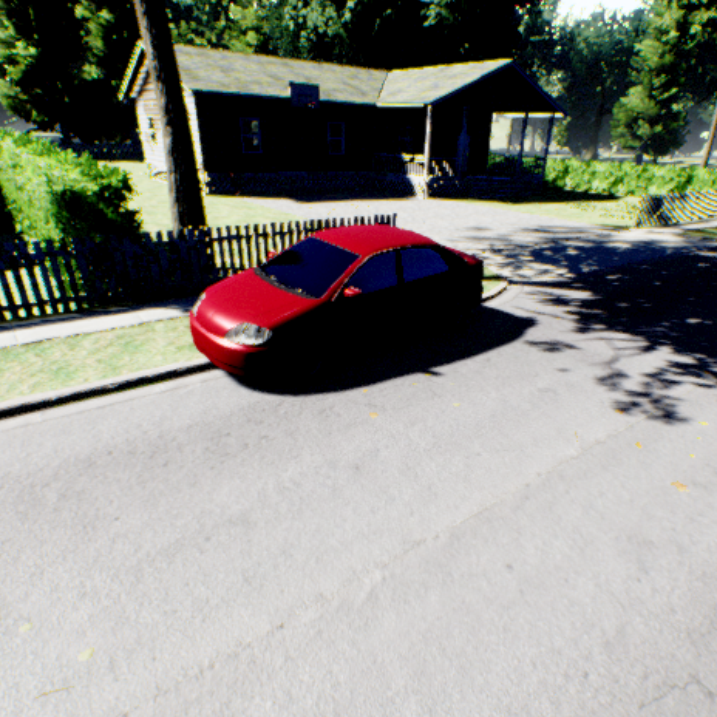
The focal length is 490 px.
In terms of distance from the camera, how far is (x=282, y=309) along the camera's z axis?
6544mm

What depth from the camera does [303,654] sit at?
3.13 m

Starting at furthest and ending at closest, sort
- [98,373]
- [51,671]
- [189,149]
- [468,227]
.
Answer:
1. [468,227]
2. [189,149]
3. [98,373]
4. [51,671]

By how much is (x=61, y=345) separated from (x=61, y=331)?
26.3 inches

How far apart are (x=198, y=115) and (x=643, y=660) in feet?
88.1

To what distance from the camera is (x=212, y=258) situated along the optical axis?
34.2 ft

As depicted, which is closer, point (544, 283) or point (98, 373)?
point (98, 373)

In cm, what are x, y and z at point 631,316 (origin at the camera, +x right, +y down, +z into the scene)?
(543, -82, 954)

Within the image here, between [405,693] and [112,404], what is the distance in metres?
4.98

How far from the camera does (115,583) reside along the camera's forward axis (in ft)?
12.2

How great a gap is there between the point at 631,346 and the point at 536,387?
260 centimetres

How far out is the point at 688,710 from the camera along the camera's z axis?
2.72m

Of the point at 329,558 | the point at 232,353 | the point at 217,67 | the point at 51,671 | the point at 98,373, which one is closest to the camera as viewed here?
the point at 51,671

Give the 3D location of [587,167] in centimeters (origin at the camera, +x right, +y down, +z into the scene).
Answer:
(1582, -1295, 3395)

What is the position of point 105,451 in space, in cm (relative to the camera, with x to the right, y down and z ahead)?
(-263, 100, 532)

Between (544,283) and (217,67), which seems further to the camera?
(217,67)

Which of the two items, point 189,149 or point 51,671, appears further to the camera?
point 189,149

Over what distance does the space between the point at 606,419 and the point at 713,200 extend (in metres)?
22.9

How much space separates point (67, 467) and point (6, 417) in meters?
1.53

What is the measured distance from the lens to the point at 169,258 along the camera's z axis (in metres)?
13.4

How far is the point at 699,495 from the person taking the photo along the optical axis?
4550mm

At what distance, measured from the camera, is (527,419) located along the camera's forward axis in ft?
19.4

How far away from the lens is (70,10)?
47045 millimetres
